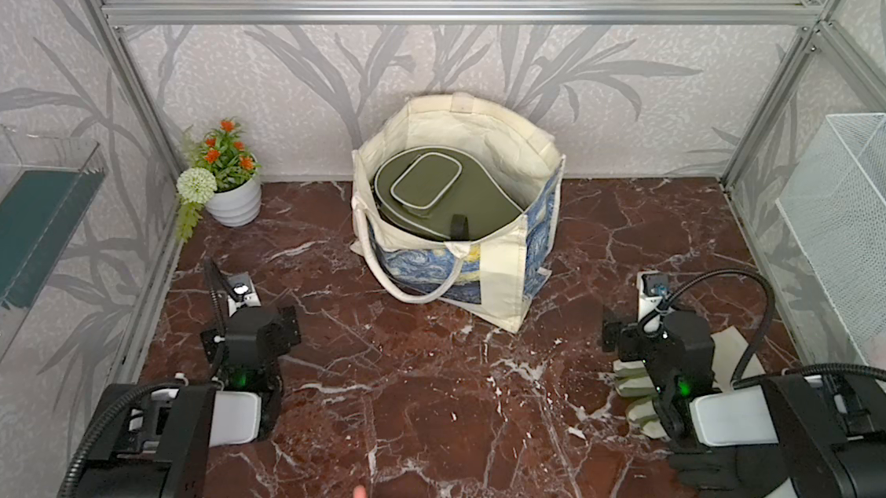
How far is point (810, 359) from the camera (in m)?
1.025
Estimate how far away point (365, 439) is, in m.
0.887
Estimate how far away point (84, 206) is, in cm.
75.1
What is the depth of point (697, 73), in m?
1.088
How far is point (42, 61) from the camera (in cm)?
85.0
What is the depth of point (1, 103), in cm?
77.4
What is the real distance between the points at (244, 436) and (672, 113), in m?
0.978
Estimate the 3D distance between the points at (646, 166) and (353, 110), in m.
0.646
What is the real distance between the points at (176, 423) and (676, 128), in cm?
107.0
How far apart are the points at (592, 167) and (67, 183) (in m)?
0.976
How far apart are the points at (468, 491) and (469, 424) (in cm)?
10.0
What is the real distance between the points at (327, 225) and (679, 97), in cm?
73.4
